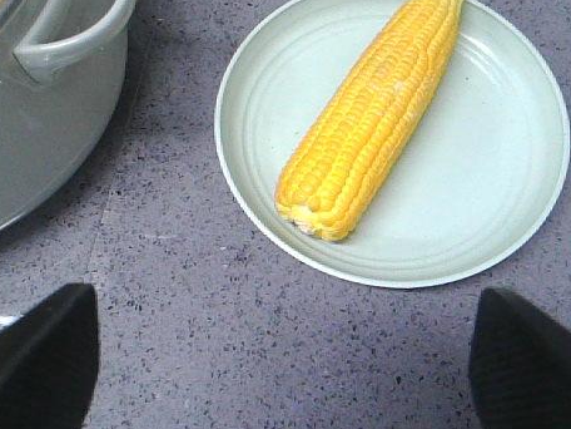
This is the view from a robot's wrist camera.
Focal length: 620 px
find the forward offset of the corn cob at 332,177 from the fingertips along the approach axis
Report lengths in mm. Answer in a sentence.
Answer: Depth-wise, along the approach, the corn cob at 332,177 lies in front of the fingers by 185 millimeters.
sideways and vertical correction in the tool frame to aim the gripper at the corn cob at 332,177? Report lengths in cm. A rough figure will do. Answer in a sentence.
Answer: The in-plane displacement from the gripper axis to the corn cob at 332,177 amounts to 2 centimeters right and 4 centimeters down.
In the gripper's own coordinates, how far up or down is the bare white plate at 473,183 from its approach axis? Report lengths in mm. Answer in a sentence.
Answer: The up/down offset of the bare white plate at 473,183 from the tool axis, in the end effector's frame, is 59 millimeters down.
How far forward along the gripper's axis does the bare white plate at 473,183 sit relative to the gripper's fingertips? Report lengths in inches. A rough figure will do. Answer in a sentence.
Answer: The fingertips would come level with the bare white plate at 473,183 after a forward move of 9 inches.
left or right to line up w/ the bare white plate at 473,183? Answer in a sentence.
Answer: The lateral correction needed for the bare white plate at 473,183 is to the right.
